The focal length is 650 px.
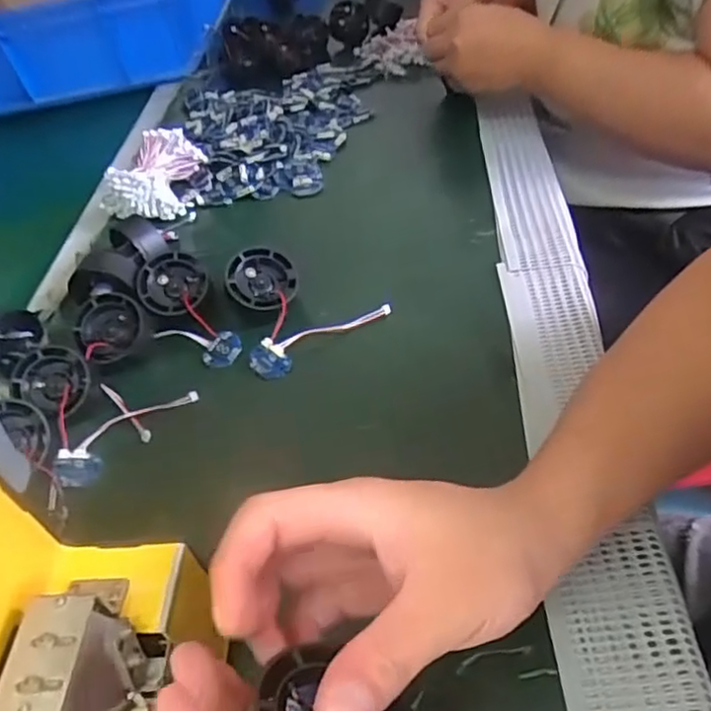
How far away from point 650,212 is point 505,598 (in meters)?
0.567

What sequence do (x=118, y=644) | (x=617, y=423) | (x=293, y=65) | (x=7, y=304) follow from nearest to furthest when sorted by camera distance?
(x=118, y=644), (x=617, y=423), (x=293, y=65), (x=7, y=304)

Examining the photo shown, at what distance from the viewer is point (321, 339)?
1.520 feet

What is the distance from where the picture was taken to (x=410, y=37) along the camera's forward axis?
2.669 ft

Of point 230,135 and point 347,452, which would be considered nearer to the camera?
point 347,452

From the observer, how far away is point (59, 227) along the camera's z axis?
3.362ft

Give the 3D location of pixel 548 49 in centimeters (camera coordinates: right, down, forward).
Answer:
(17.6, -27.9, 59.7)

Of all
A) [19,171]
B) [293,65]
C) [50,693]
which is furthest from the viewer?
[19,171]

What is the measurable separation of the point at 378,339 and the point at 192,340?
137 mm

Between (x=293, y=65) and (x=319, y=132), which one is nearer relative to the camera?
(x=319, y=132)

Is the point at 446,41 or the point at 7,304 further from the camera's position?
the point at 7,304

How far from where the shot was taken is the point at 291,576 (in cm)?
26.8

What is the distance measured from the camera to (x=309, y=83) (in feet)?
2.464

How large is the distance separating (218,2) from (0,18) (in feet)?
1.127

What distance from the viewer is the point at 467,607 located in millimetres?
220

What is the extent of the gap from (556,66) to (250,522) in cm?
52.6

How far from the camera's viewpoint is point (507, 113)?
0.666 metres

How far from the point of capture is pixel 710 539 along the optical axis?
509 millimetres

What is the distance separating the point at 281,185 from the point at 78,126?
1.459ft

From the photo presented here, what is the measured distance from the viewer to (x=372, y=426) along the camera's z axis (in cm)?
44.7

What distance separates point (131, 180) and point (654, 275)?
504 millimetres

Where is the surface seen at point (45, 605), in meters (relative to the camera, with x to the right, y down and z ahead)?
(-0.114, 0.092, 0.241)

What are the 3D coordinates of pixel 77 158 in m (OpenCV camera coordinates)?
(-0.402, -0.285, 0.946)
